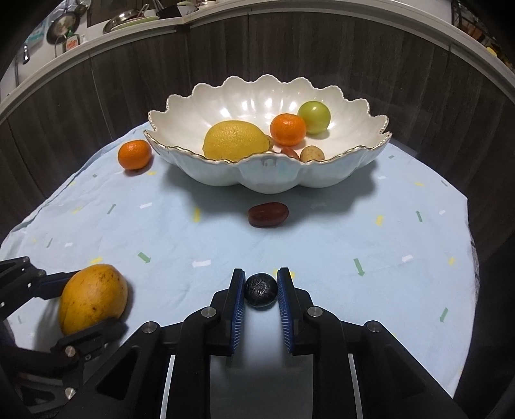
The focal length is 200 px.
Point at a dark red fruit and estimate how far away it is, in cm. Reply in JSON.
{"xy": [267, 214], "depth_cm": 15.8}
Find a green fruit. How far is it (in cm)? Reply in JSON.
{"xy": [313, 116], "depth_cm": 22.7}
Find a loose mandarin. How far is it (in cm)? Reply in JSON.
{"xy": [134, 154], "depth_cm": 19.5}
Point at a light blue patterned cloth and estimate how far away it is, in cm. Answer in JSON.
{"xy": [369, 232], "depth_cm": 15.8}
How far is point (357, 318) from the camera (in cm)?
11.2
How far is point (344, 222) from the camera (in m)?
0.17
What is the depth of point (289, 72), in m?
0.47
